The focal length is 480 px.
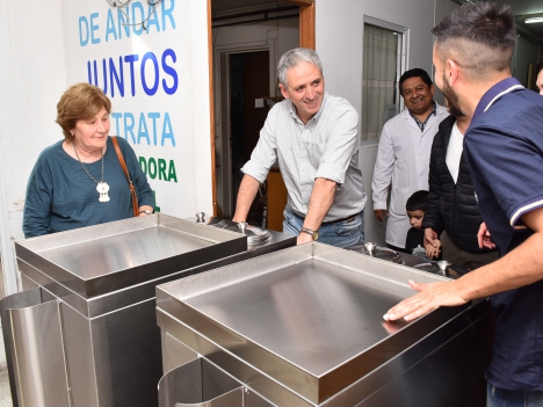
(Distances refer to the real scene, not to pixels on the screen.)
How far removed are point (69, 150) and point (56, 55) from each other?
1300mm

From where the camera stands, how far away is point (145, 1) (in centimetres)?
248

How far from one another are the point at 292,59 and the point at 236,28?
12.2 ft

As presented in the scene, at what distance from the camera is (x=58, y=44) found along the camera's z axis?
2.91 metres

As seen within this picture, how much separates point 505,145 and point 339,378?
0.51 m

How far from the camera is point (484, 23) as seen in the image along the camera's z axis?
1.05m

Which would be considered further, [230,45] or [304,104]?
[230,45]

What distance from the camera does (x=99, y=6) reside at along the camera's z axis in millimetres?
2691

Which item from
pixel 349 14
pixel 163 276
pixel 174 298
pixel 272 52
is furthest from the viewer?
pixel 272 52

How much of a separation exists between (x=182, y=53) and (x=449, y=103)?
1484mm

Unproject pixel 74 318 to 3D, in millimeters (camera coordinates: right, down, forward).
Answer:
(-502, 293, 1216)

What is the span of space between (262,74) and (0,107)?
337 cm

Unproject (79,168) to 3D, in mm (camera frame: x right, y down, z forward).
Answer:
(-776, -141, 1912)

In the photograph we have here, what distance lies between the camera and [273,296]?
113cm

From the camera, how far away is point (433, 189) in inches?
86.2

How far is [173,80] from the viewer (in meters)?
2.47

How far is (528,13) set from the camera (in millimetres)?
7041

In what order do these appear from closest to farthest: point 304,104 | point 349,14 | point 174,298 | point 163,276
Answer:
point 174,298, point 163,276, point 304,104, point 349,14

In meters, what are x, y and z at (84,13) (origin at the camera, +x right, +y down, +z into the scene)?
(-1.11, -1.12, 2.77)

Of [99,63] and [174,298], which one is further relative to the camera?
[99,63]

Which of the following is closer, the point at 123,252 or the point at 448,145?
the point at 123,252

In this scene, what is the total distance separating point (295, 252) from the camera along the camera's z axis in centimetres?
136

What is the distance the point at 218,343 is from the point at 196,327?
73 millimetres
